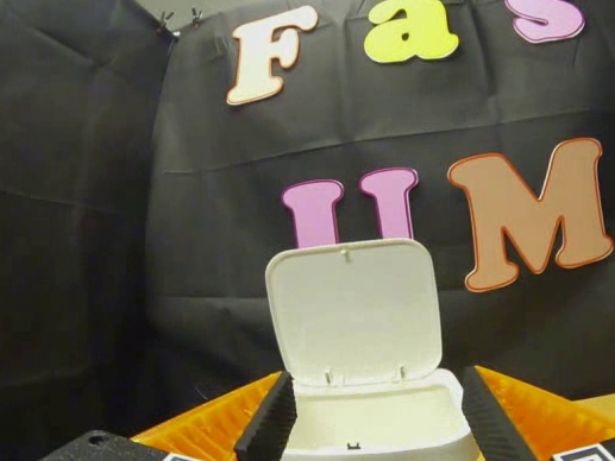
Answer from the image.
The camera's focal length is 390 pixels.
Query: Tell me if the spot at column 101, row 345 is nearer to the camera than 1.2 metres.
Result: yes
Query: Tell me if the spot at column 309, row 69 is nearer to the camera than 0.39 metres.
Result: no
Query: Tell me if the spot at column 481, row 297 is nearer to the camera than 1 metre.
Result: yes
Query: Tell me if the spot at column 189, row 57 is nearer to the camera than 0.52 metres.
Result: no
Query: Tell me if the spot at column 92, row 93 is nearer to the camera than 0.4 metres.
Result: no
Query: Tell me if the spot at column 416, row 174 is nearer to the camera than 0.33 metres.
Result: no
